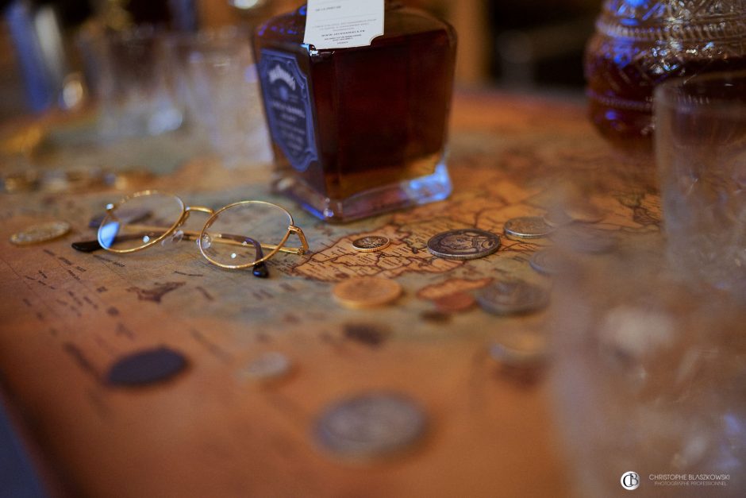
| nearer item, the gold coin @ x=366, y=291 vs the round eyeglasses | The gold coin. |
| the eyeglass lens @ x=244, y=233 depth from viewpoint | 50.2 centimeters. |
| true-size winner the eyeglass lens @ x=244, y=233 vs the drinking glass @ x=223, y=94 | The drinking glass. |
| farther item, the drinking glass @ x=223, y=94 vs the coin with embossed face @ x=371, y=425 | The drinking glass. |
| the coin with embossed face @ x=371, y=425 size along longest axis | 4.0 centimeters. |
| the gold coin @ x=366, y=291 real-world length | 2.9 centimeters. |
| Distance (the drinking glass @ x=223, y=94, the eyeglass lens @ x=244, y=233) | 19.3 centimeters. |
